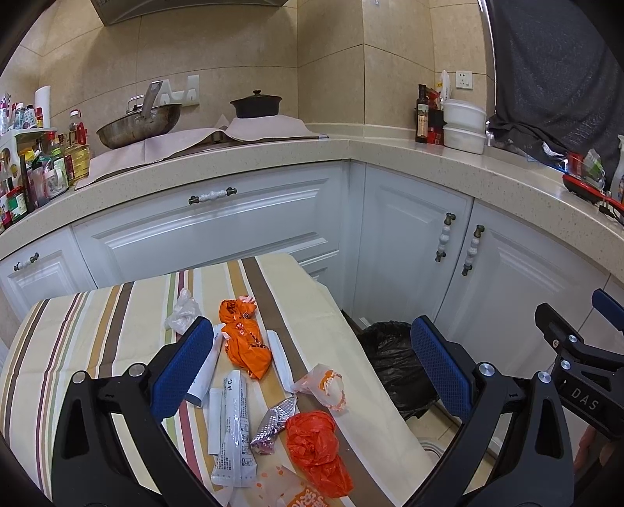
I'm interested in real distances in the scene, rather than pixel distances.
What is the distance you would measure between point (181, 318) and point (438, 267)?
1.779ft

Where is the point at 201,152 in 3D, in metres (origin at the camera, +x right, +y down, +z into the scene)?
(-0.252, -0.225, 0.467)

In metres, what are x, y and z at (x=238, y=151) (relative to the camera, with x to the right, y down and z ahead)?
(-0.169, -0.229, 0.495)

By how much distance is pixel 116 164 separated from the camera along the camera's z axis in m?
0.455

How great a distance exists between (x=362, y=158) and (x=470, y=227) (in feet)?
1.128

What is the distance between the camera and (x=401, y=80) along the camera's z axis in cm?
71.4

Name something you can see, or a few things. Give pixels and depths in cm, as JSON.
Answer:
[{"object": "white-and-orange wrapper", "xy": [325, 386], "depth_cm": 20.3}, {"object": "wok", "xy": [138, 126], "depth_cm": 47.3}, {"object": "silver foil wrapper", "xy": [272, 423], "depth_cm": 19.2}, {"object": "orange printed bag", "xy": [244, 343], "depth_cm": 25.0}, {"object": "black pot", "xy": [255, 105], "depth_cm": 69.1}, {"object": "crumpled red-orange bag", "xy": [314, 440], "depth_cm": 16.0}]

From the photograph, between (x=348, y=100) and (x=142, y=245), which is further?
(x=348, y=100)

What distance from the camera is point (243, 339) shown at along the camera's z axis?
0.253 metres

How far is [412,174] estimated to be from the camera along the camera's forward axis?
492 millimetres

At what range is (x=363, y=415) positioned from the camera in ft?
0.695

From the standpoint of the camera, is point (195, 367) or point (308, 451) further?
point (308, 451)

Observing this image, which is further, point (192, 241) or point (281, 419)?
point (192, 241)

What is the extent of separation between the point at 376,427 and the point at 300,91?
126.6 centimetres

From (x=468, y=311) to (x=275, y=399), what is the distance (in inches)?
18.55

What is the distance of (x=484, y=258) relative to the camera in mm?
407

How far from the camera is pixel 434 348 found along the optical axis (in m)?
0.084

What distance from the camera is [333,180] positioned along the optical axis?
0.695 meters
